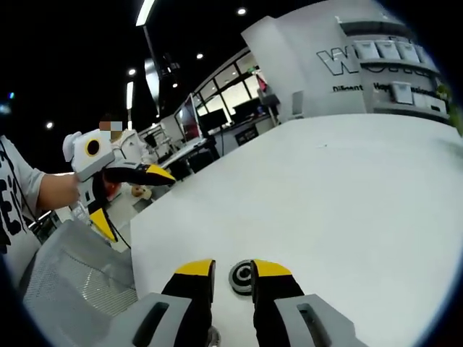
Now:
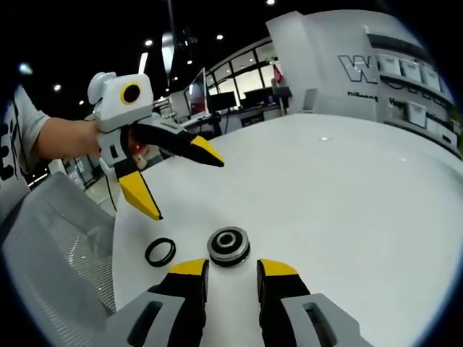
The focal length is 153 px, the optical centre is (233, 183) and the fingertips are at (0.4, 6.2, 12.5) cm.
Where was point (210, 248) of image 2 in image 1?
[231, 280]
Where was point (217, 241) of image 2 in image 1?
[237, 274]
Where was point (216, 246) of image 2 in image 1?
[236, 279]
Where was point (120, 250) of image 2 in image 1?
[141, 282]
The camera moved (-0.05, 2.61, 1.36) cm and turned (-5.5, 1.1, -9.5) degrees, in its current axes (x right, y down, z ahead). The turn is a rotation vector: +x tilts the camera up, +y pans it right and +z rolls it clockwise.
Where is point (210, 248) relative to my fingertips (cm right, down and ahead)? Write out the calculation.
In image 1: (231, 280)
Lens distortion: too large to triangulate
Depth: about 14.0 cm
Right of the camera: about -2.2 cm
Down from the camera: about 6.3 cm
From the fingertips = (right, down, depth) - fingertips = (-2.2, 6.3, 14.0) - (0.4, 6.2, 12.5) = (-2.6, 0.1, 1.5) cm
Between the fingers? maybe
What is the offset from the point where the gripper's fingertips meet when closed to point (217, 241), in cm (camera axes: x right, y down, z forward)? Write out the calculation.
In image 1: (237, 274)
Lens distortion: too large to triangulate
Depth: about 14.4 cm
Right of the camera: about -1.6 cm
Down from the camera: about 5.7 cm
From the fingertips = (right, down, depth) - fingertips = (-1.6, 5.7, 14.4) - (0.4, 6.2, 12.5) = (-2.0, -0.5, 1.9) cm
Between the fingers? no
